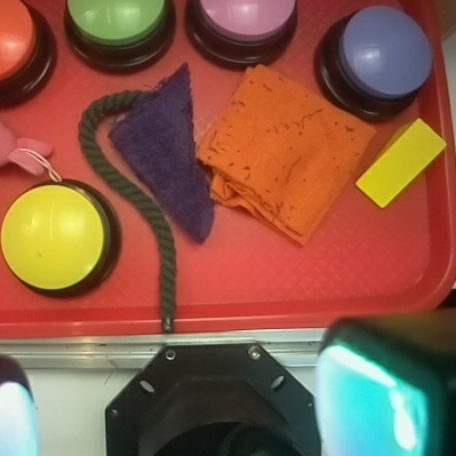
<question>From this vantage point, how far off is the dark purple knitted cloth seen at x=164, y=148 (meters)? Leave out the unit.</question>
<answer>0.274</answer>
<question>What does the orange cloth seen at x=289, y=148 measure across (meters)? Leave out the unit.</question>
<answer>0.105</answer>
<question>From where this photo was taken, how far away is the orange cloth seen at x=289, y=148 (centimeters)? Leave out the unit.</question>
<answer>27.1</answer>
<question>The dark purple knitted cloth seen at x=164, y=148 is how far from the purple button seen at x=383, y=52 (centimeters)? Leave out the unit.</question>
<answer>17.2</answer>
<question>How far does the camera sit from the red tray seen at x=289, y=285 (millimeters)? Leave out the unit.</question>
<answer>285</answer>
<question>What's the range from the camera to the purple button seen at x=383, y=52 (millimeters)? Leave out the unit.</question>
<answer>258</answer>
